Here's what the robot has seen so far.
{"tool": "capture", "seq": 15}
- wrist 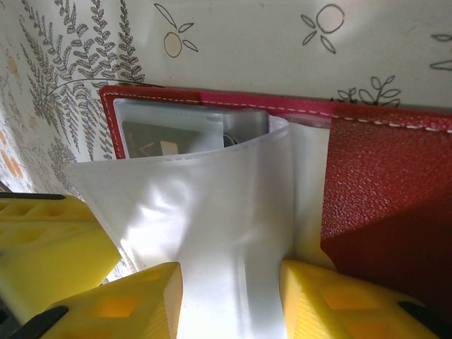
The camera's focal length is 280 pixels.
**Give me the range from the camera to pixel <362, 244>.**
0.072 metres

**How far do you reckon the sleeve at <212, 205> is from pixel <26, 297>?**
0.064 metres

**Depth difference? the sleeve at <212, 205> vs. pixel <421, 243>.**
0.021 metres

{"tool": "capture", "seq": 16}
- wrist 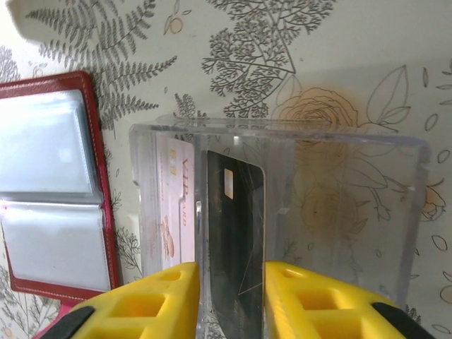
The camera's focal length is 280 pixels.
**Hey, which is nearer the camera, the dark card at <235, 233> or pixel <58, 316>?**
The dark card at <235, 233>

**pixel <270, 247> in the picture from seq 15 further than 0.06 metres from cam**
Yes

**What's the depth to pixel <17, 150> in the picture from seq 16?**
0.182 metres

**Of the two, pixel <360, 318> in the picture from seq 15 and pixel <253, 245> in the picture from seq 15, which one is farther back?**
Pixel <253, 245> in the picture from seq 15

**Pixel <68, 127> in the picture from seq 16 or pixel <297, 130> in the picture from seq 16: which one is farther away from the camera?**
Pixel <68, 127> in the picture from seq 16

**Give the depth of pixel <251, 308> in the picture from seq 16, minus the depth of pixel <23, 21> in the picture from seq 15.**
-0.053 metres

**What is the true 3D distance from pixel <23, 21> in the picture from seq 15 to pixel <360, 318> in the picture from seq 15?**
0.213 metres

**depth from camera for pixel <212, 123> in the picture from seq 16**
0.140 metres

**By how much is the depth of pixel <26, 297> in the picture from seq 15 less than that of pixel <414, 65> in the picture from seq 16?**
0.031 metres

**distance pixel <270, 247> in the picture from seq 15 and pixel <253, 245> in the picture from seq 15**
0.005 metres

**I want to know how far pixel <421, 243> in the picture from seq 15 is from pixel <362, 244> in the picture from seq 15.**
0.014 metres

